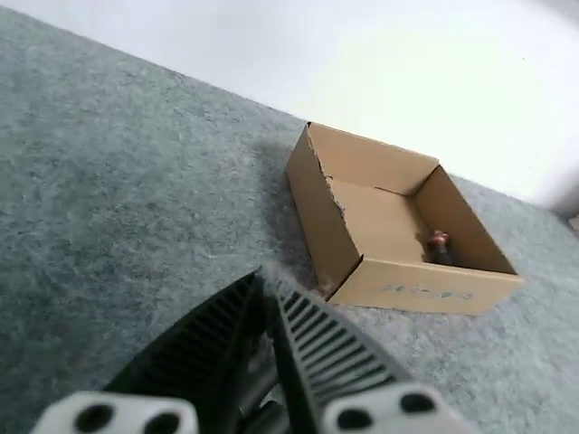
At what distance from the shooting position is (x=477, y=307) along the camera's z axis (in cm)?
32.3

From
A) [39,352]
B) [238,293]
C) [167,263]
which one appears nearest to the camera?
[238,293]

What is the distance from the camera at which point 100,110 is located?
330 millimetres

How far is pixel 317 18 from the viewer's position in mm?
406

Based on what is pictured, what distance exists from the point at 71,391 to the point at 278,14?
36.4 cm

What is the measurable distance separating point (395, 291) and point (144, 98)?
27.2 cm

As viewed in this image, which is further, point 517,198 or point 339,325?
point 517,198

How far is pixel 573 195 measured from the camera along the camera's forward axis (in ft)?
1.890

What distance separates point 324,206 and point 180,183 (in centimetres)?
10.9

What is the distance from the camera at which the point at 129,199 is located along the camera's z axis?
0.273 m

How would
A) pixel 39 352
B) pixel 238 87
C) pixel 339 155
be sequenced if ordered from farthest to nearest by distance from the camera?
1. pixel 238 87
2. pixel 339 155
3. pixel 39 352

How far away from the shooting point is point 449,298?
0.994 ft

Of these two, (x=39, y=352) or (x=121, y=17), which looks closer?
(x=39, y=352)

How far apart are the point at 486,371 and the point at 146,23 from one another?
1.389ft

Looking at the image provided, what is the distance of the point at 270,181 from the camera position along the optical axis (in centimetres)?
35.7

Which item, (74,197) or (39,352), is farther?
(74,197)

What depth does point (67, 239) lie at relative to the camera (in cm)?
23.2

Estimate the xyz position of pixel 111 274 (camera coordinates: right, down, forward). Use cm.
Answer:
(-9.9, 3.2, 22.7)

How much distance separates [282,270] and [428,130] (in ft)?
1.016

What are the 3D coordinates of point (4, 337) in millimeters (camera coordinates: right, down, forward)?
(-128, 54, 183)

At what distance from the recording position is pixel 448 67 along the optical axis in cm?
44.6

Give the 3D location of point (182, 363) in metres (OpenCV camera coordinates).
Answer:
(-0.023, 0.031, 0.087)

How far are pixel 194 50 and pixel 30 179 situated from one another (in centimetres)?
23.2
